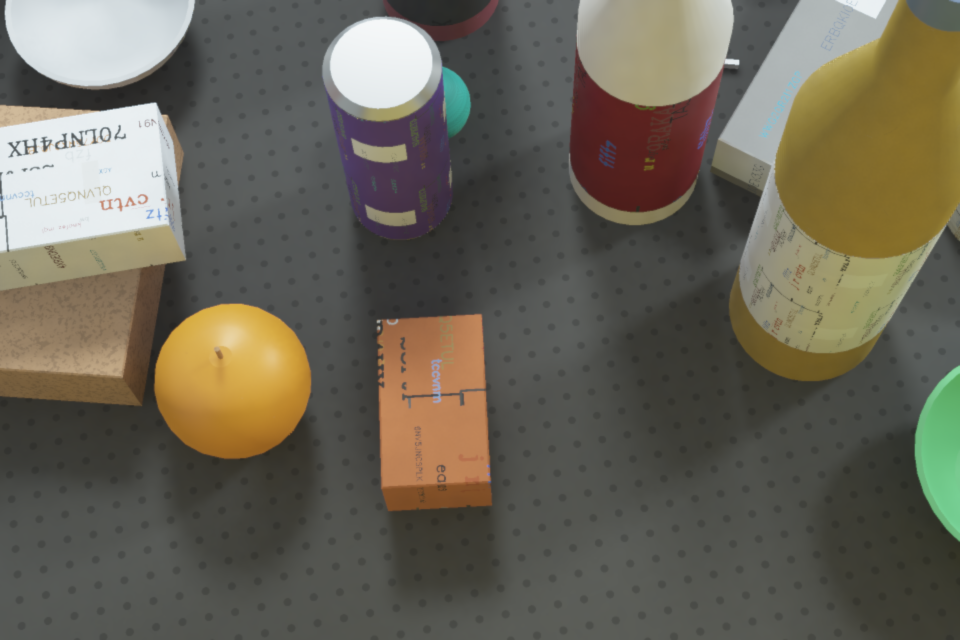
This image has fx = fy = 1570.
Query: What is the distance between the camera and the can located at (390, 125)?
[a] 511 cm [b] 262 cm [c] 135 cm [d] 69 cm
Result: d
Query: Pick the nearer of the box located at (433, 413) and the spot at pixel (916, 14).
[a] the box located at (433, 413) [b] the spot at pixel (916, 14)
Result: b
Query: Is the spot at pixel (63, 334) less than 43 cm away from where the picture was taken?
[a] Yes [b] No
Result: b
Query: Estimate the camera's range to the spot at pixel (138, 312).
[a] 22 cm [b] 50 cm [c] 76 cm [d] 33 cm
Result: c
Query: How far do you reckon the can located at (390, 125) is from the box located at (433, 413)?
[a] 2 cm [b] 7 cm [c] 3 cm [d] 14 cm
Result: d
